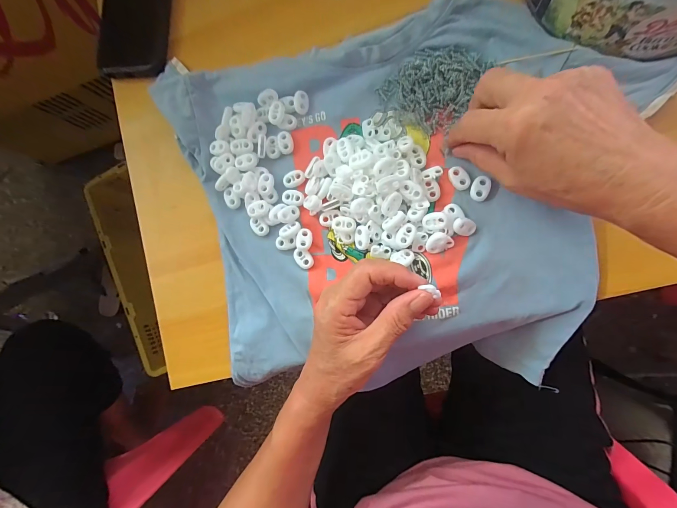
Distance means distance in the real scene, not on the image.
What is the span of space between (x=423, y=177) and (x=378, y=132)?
0.202 ft

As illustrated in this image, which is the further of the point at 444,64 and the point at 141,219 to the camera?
the point at 141,219

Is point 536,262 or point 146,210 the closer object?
point 536,262

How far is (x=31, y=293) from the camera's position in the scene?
0.871 meters

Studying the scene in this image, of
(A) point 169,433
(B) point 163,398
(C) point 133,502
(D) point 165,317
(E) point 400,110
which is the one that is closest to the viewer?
(E) point 400,110

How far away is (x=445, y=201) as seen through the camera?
0.894ft

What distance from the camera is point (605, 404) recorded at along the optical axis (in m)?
0.529

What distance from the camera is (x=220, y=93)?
1.013 feet

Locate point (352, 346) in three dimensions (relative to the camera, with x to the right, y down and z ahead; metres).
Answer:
(0.010, 0.067, 0.216)

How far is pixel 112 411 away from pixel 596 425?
1.013 metres

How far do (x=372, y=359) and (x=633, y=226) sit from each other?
182 mm

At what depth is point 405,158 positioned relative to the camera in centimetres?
27.3

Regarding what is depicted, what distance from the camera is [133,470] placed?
624mm

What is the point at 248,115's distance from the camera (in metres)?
0.296

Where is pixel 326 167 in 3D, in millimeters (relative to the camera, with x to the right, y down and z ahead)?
(-12, -81, 280)

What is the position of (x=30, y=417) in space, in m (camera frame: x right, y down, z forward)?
(-0.631, 0.335, 0.609)

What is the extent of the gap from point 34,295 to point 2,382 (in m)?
0.453

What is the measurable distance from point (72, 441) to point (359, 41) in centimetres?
99.9

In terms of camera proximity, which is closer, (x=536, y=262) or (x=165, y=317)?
(x=536, y=262)

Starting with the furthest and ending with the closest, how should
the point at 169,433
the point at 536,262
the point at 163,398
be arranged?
the point at 163,398 > the point at 169,433 > the point at 536,262

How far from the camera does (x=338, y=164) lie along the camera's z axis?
0.276 m

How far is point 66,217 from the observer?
1127 mm

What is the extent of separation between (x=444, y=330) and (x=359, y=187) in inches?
5.90
